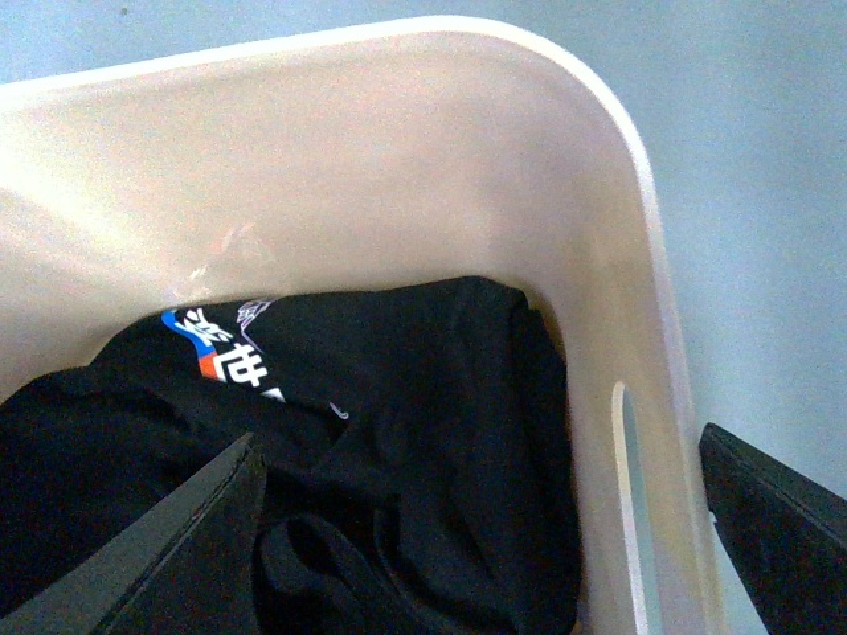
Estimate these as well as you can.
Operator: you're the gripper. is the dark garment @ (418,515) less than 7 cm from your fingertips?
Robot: No
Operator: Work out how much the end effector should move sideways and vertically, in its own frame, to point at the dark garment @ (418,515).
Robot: 1.0 cm to the left, then 12.2 cm down
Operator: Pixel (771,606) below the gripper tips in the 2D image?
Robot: Yes
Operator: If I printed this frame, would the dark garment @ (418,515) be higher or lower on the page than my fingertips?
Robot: Lower
